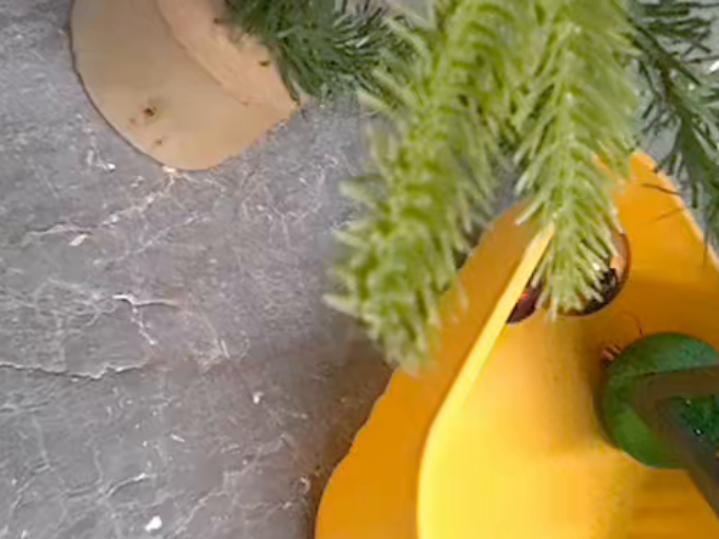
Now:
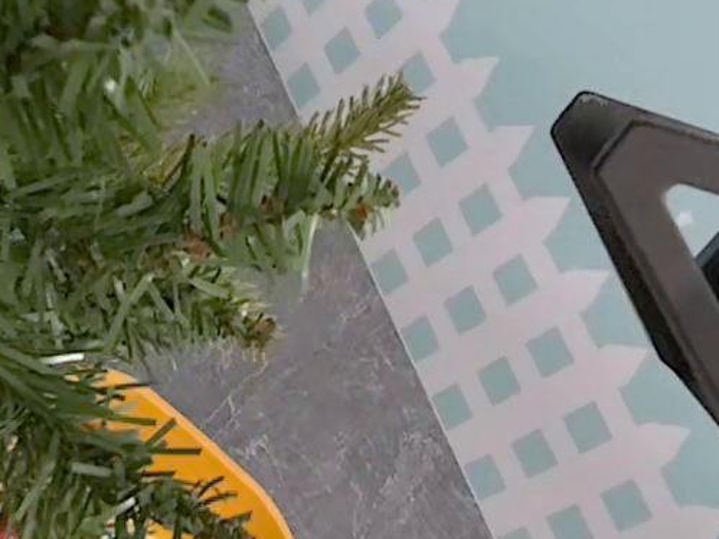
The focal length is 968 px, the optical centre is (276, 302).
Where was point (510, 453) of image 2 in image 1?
out of view
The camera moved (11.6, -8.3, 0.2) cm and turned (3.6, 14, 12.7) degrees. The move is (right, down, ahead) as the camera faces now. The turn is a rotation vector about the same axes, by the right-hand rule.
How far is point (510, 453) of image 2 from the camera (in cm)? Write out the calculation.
Match in image 1: out of view, so can't triangulate
Estimated depth: about 78.7 cm
